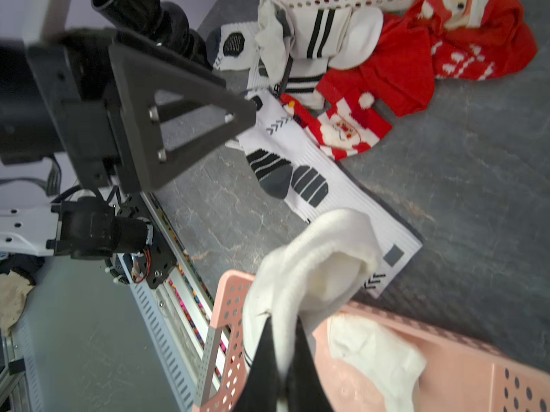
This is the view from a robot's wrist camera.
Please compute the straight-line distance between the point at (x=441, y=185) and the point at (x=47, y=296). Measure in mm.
approx 851 mm
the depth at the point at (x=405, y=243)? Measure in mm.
Approximately 266 mm.
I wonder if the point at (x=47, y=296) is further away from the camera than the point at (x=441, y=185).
Yep
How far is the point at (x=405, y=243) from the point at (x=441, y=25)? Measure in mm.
242 mm
